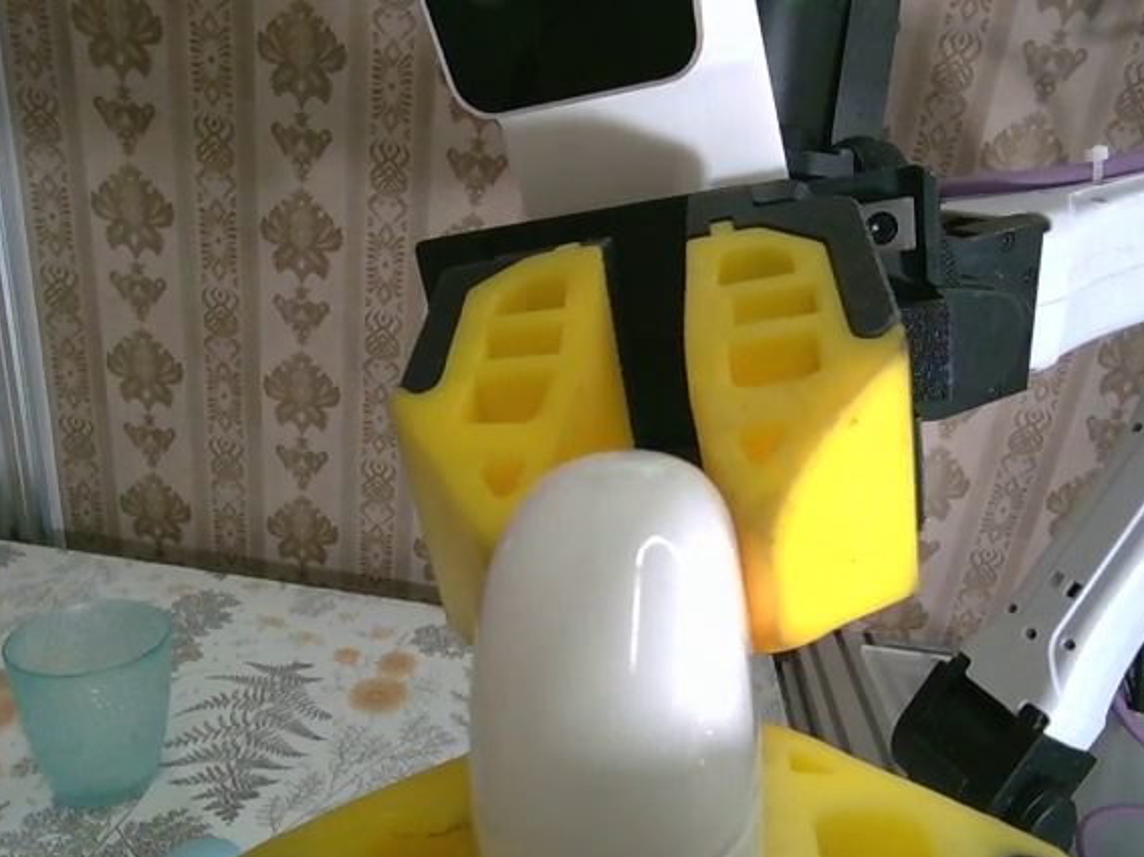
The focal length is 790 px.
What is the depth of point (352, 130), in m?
0.61
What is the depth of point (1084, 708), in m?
0.38
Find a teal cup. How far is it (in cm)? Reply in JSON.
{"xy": [89, 696], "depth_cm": 40.2}
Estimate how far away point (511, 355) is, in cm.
10.6
